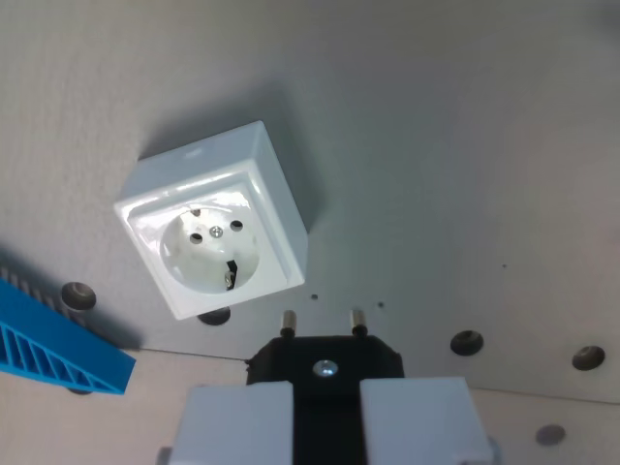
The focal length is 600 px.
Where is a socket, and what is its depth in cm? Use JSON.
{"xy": [205, 208], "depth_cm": 23.2}
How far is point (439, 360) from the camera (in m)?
0.329
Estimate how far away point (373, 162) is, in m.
0.272
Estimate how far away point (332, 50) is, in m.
0.249
